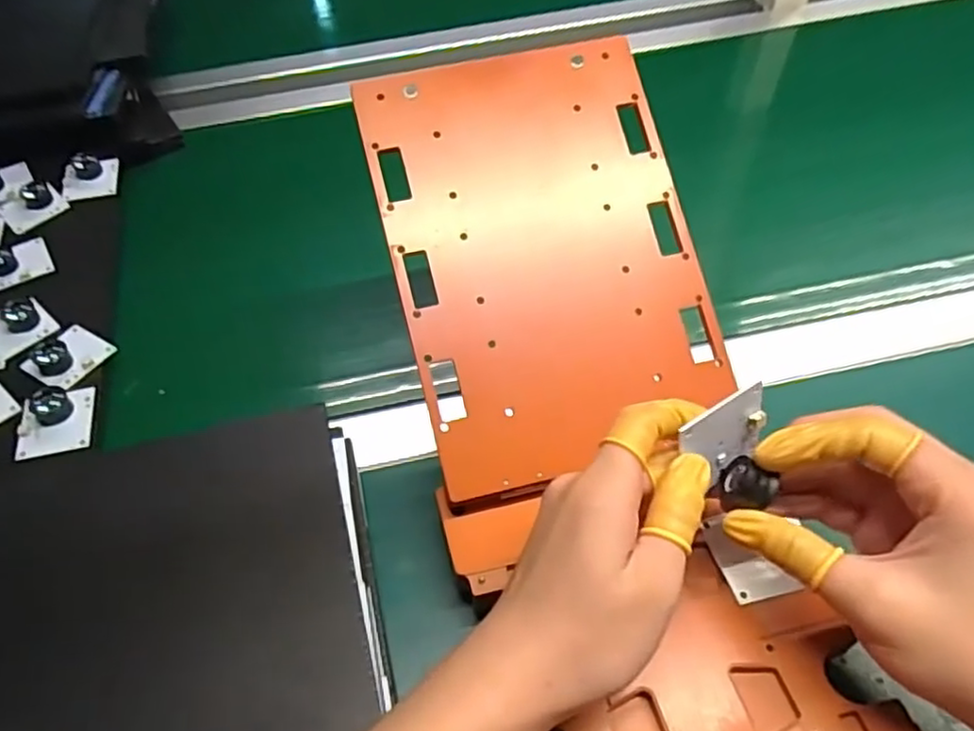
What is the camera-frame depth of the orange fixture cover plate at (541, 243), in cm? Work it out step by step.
Opposite edges: (477, 60), (574, 470)
Real span parallel to the image plane ≈ 22.2 cm
Apparent span = √((574 - 477)² + (470 - 60)²) = 421 px
Focal length ≈ 660 px
Distance from the camera = focal length × real span / apparent span = 660 × 22.2 / 421 = 34.8 cm
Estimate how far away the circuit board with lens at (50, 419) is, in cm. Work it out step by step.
Opposite edges: (17, 428), (92, 428)
Real span parallel to the image plane ≈ 4.7 cm
Apparent span = 92 - 17 = 75 px
Distance from the camera = focal length × real span / apparent span = 660 × 4.7 / 75 = 41.4 cm
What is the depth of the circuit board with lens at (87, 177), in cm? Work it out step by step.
Opposite edges: (62, 180), (118, 180)
Real span parallel to the image plane ≈ 4.9 cm
Apparent span = 118 - 62 = 56 px
Distance from the camera = focal length × real span / apparent span = 660 × 4.9 / 56 = 57.8 cm
